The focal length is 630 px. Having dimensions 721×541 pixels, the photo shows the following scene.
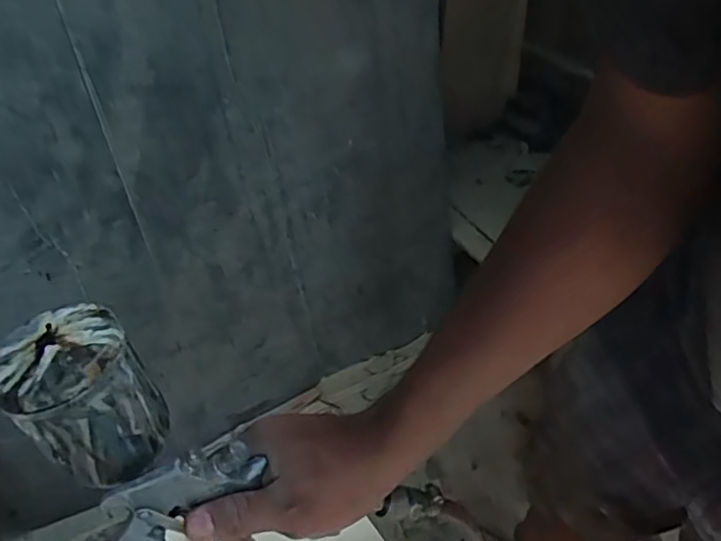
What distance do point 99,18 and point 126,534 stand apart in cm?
79.5

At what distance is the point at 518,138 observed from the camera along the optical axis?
1.65 meters

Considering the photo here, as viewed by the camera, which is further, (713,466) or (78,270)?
(78,270)

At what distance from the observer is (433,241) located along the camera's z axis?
153.6 cm

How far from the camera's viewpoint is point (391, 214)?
1.43m

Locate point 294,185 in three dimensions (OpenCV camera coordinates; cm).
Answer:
(-13.1, -16.9, 126.0)

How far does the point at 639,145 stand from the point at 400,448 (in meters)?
0.23

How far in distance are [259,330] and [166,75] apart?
0.57m

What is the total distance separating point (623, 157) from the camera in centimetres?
36.8

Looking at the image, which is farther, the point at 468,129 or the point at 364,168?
the point at 468,129

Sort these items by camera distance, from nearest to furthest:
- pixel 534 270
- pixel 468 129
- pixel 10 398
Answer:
1. pixel 10 398
2. pixel 534 270
3. pixel 468 129

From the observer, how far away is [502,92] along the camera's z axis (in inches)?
63.60

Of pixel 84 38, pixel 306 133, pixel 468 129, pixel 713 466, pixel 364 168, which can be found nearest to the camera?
pixel 713 466

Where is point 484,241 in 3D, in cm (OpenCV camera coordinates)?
(28.9, -6.7, 148.8)

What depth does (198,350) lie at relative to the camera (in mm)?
1299

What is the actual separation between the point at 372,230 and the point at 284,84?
0.42 m

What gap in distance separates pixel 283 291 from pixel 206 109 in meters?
0.43

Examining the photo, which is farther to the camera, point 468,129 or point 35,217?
point 468,129

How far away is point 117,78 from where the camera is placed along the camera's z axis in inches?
38.84

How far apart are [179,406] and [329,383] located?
1.192 feet

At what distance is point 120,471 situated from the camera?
1.271 feet

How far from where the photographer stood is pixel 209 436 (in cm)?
138.8

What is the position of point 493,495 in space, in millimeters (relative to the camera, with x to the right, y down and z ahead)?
(272, 459, 1296)
